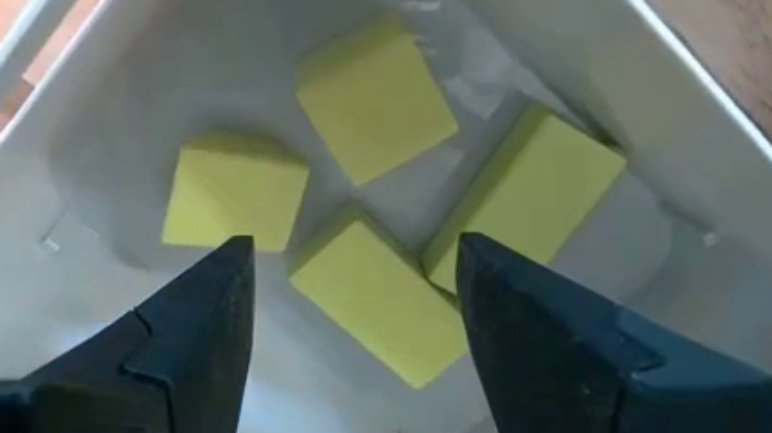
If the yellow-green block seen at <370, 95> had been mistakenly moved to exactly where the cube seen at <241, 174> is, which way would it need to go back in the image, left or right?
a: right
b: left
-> a
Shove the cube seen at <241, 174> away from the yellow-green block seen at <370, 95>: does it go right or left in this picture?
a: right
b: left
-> b
